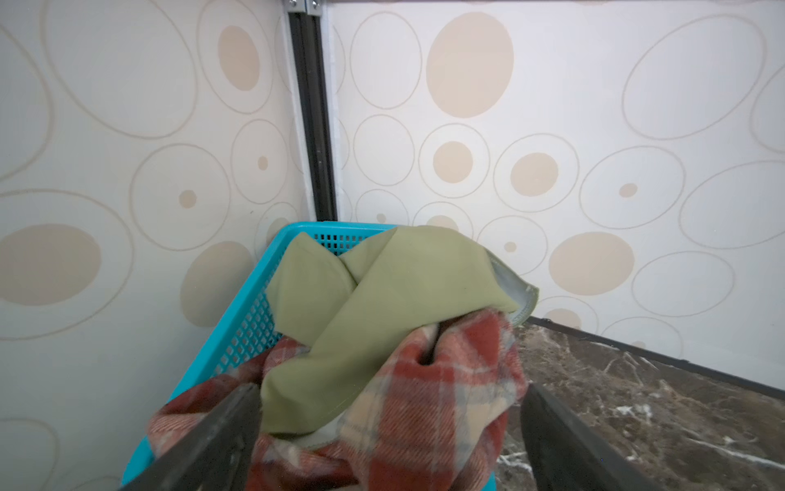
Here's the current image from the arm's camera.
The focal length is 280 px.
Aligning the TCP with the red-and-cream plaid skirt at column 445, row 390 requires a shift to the right.
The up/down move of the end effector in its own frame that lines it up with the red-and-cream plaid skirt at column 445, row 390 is 0.057 m down.
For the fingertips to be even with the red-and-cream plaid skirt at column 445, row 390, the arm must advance 0.048 m.
